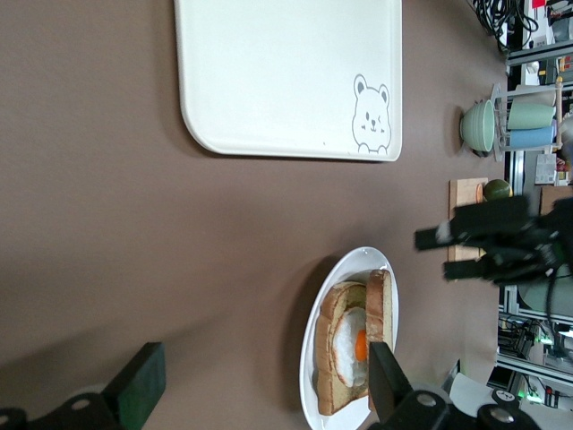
Work out how far the spot at (276, 309) is from the fried egg at (353, 344). Give it in centimetres. Number only.
Answer:
11.2
Quick one: depth of the fried egg at (353, 344) (centimetres)? Number only.
Answer:
39.4
Of the spot at (281, 165) and the spot at (225, 28), which has the smaller depth?
Answer:
spot at (225, 28)
How far from the camera would you say the spot at (276, 309) is (centimetres)? Number only.
Answer:
34.5
Which is at a greater distance from the camera, the spot at (140, 43) or the spot at (350, 353)?
Answer:
spot at (350, 353)
What distance separates the spot at (292, 59) from the camera (centimetres)? Number only.
Answer:
34.2
